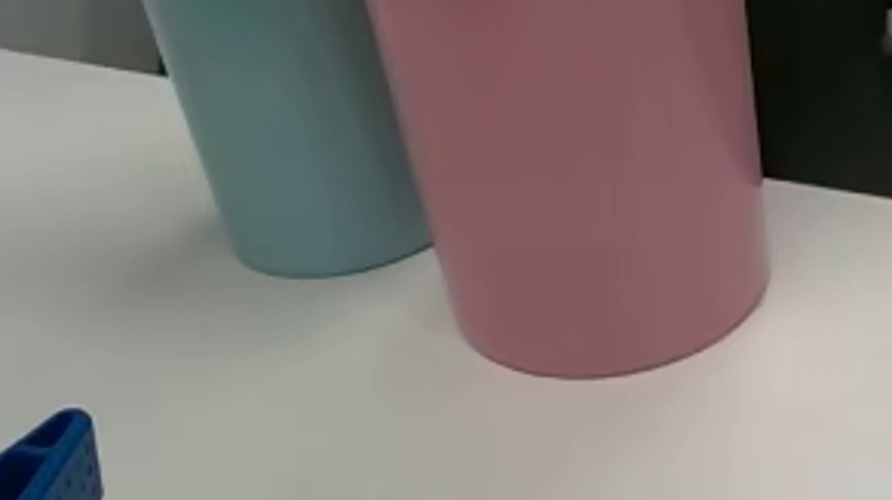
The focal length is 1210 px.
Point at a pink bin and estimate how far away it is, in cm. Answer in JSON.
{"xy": [565, 65], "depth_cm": 42.8}
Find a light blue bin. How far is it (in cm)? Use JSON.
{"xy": [265, 23], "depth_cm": 53.0}
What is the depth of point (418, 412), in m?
0.48
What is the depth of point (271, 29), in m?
0.53
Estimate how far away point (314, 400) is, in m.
0.50
